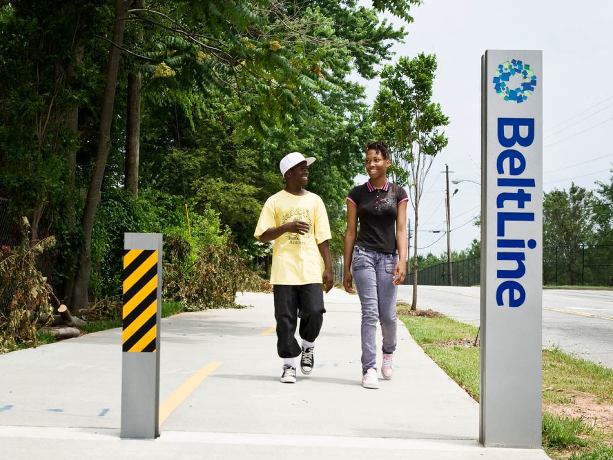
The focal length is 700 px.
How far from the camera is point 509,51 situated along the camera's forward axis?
430 cm

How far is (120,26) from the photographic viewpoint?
37.7 ft

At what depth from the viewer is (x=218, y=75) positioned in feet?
41.5

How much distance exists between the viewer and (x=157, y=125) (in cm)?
3192

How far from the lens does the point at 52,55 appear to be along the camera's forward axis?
10305mm

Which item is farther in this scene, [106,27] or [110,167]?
[110,167]

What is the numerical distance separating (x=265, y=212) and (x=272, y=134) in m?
24.2

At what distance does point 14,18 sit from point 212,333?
17.9ft

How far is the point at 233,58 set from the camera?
11836mm

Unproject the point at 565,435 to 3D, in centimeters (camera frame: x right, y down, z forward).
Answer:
(166, 132, 449)

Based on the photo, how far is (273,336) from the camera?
33.7 feet

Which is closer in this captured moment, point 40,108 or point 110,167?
point 40,108

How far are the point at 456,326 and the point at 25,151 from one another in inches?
332

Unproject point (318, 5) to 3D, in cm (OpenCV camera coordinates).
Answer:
(54, -987, 3077)

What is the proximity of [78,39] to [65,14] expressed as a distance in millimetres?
461

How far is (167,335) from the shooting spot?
9977 mm

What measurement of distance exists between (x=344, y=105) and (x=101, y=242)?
2450 cm

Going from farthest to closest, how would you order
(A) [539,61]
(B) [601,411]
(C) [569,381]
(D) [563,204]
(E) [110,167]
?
(D) [563,204] > (E) [110,167] > (C) [569,381] > (B) [601,411] > (A) [539,61]

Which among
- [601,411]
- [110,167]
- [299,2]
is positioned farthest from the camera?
[299,2]

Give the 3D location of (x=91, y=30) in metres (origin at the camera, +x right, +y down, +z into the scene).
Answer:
(-3.38, -3.13, 10.98)

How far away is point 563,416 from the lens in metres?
5.35

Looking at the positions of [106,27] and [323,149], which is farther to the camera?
[323,149]

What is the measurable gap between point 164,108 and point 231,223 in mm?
5914
